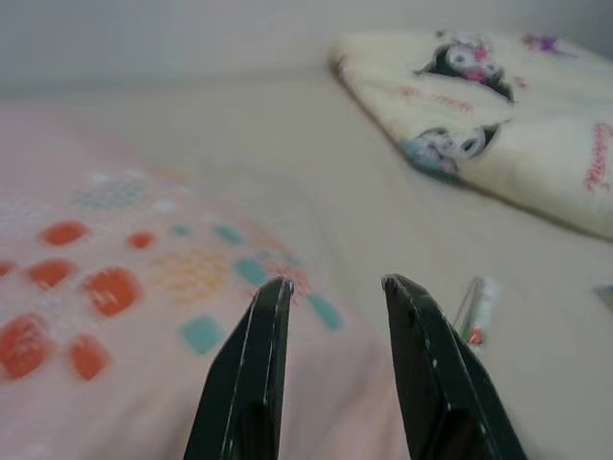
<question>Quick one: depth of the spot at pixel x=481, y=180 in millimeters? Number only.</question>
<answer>628</answer>
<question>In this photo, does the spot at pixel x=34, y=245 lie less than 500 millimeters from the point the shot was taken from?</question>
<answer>Yes.</answer>
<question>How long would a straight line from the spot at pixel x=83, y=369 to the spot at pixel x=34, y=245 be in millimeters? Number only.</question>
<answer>117</answer>
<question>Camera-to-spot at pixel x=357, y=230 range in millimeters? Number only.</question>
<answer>559</answer>
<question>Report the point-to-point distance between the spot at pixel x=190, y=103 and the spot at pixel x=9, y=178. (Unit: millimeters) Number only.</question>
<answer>495</answer>
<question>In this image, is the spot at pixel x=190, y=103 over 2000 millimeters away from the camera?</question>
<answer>No.</answer>
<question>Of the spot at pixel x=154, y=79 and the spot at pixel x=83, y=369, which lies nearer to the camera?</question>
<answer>spot at pixel x=83, y=369</answer>
